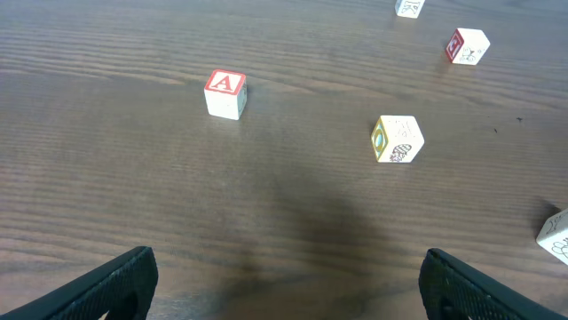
forward reach from fingertips to the pale block at (397, 139) (mm): 144
lateral correction for the butterfly block at (468, 45): right
left/right shift for the pale block at (397, 139) (mm; use signs: + is right): +89
tool tip to the butterfly block at (468, 45) along axis (mm): 281
